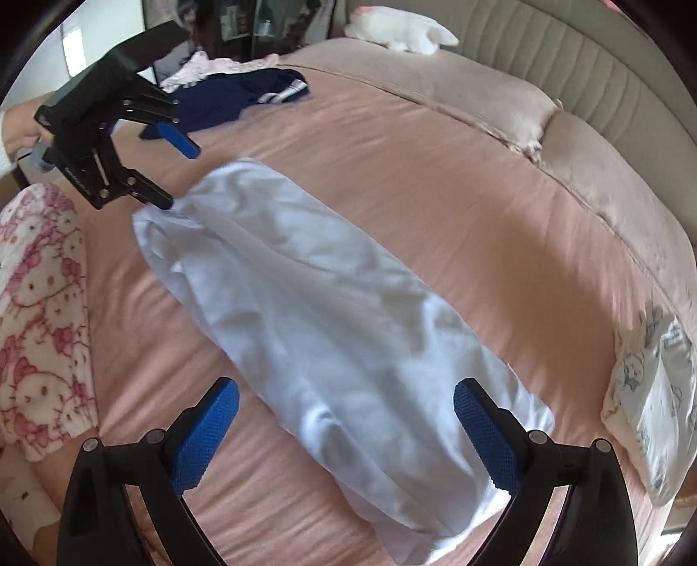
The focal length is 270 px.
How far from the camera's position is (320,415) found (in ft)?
0.464

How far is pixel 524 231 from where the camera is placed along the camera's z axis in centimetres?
23.3

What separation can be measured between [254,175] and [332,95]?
0.270m

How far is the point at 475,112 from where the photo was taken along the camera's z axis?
0.354 metres

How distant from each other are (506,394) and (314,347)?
0.129m

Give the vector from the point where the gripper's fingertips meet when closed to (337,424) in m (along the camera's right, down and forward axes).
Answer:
(-0.008, 0.032, 0.011)

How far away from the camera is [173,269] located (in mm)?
181

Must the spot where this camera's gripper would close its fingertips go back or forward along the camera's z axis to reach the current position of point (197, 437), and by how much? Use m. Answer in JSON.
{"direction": "back", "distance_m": 0.063}

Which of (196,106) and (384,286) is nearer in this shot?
(384,286)

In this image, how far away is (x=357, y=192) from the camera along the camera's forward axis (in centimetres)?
23.4

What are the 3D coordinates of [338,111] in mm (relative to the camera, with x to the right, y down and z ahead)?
(-15, -285, 328)

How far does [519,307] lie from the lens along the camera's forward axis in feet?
0.619

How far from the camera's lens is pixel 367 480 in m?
0.126

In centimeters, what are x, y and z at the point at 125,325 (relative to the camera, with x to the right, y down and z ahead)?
(-17.8, 1.9, 15.8)

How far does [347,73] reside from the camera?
17.37 inches

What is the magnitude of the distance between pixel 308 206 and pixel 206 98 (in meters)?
0.315

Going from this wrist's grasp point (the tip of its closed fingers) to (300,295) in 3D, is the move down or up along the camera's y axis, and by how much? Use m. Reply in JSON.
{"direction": "up", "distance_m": 0.041}

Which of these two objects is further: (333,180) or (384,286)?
(333,180)

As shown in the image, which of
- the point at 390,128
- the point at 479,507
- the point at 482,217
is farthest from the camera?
the point at 390,128

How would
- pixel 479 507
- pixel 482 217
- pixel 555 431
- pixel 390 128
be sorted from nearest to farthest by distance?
pixel 479 507
pixel 555 431
pixel 482 217
pixel 390 128

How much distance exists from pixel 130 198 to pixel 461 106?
54.0 centimetres

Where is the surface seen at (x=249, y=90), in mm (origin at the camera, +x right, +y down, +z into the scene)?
(-160, -340, 311)

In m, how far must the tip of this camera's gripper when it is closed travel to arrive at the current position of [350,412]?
0.029

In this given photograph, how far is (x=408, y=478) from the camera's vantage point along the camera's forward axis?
0.127 metres

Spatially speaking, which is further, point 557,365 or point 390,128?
point 390,128

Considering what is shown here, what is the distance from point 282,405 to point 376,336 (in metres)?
0.069

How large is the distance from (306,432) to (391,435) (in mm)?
48
